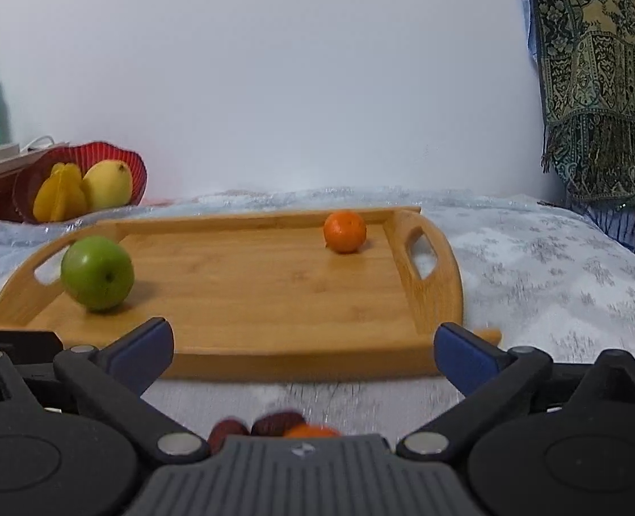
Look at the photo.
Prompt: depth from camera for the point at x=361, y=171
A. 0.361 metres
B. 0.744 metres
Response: B

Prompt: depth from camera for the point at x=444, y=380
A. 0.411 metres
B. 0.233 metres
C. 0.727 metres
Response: B

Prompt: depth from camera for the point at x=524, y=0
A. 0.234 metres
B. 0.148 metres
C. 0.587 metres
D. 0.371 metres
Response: C

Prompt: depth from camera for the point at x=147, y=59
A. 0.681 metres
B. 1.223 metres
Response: A

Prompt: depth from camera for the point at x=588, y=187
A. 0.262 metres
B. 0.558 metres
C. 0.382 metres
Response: B

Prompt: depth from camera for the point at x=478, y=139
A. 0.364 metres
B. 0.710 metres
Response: B

